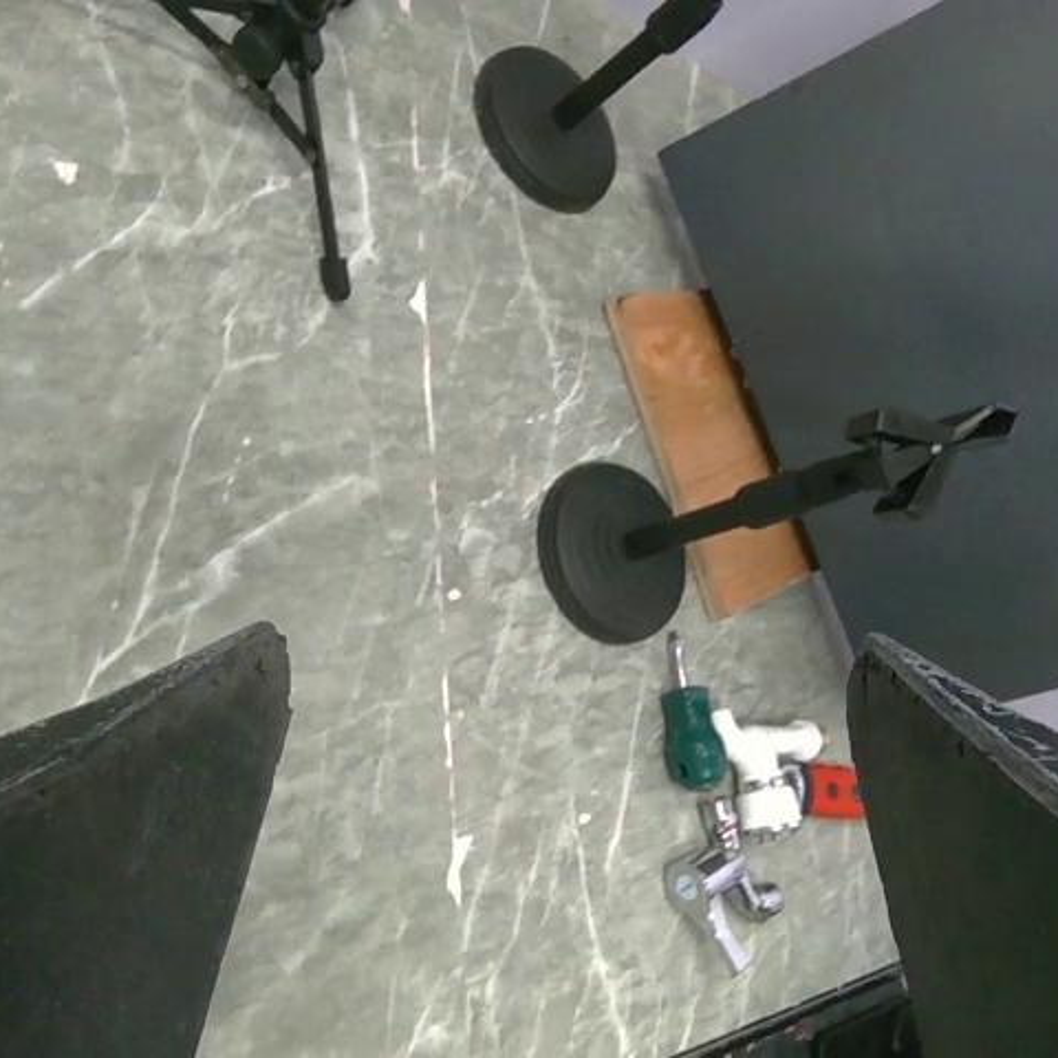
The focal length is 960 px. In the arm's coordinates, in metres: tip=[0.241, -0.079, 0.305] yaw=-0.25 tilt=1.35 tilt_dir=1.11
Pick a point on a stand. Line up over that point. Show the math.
Stand: at (611, 534)
Going straight down, the gripper lands at: (57, 791)
Offset right in the image: about 0.256 m
Offset up in the image: about 0.168 m
Image right, in the arm's axes = (cos(yaw), sin(yaw)) = (cos(-0.25), sin(-0.25)) = (0.969, -0.247)
Image up, in the arm's axes = (-sin(yaw), cos(yaw)) = (0.247, 0.969)
Move = offset right * image right + offset up * image up = 0.256 * (0.969, -0.247) + 0.168 * (0.247, 0.969) = (0.290, 0.100) m
Goal = tip + move = (0.241, -0.079) + (0.290, 0.100) = (0.531, 0.021) m
Distance to move = sqrt(0.290^2 + 0.100^2) = 0.307 m
Already lined up (within 0.02 m)? 0.307 >= 0.02, so no
